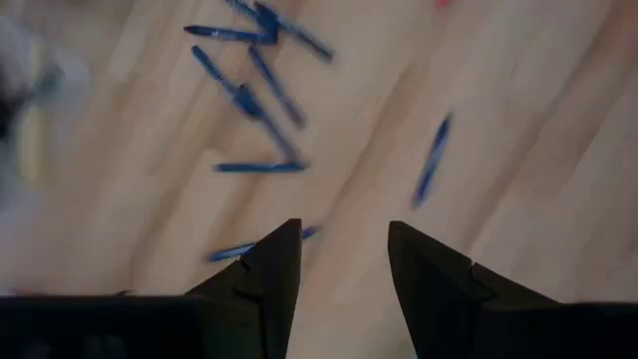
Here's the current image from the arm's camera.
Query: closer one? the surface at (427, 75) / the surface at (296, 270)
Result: The surface at (296, 270)
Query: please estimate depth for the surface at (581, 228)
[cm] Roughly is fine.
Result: About 31 centimetres
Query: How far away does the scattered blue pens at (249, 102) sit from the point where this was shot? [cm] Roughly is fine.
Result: About 30 centimetres
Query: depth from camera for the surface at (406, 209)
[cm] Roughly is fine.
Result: About 31 centimetres
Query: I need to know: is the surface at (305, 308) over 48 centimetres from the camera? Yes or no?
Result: No
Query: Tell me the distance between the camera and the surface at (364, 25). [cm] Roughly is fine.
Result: About 29 centimetres
